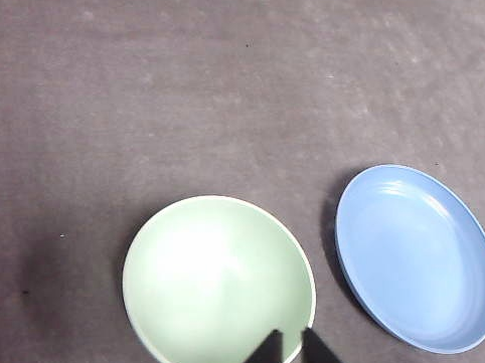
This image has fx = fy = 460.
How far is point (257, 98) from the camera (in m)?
0.481
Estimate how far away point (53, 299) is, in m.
0.314
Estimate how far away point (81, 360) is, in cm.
30.5
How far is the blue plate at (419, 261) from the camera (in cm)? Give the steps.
Actual size ≈ 19.8 cm
Edges: (360, 174), (475, 345)
Size in pixels = √((475 - 360)² + (345 - 174)²) = 206 px
Depth = focal length × actual size / size in pixels = 460 × 19.8 / 206 = 44.2 cm
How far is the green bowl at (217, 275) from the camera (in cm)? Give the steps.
Actual size ≈ 13.9 cm
Edges: (127, 314), (307, 261)
Size in pixels = √((307 - 127)² + (314 - 261)²) = 188 px
Depth = focal length × actual size / size in pixels = 460 × 13.9 / 188 = 34.0 cm
